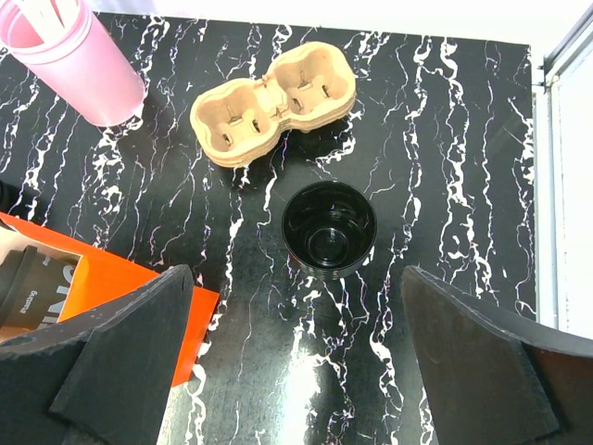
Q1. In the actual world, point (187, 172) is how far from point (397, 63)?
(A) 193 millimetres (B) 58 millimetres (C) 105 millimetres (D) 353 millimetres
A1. D

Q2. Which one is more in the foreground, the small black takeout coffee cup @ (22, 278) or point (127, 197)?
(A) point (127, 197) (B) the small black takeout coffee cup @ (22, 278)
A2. B

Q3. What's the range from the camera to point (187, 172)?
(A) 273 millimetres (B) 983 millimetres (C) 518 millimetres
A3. C

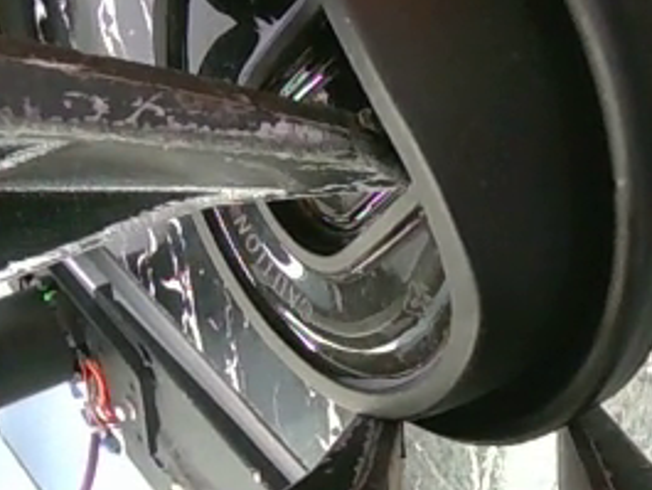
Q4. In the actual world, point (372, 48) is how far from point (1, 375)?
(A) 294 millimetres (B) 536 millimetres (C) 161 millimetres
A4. B

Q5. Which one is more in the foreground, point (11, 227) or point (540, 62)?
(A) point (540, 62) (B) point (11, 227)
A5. A

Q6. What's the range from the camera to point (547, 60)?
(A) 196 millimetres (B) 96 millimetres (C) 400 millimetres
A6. B

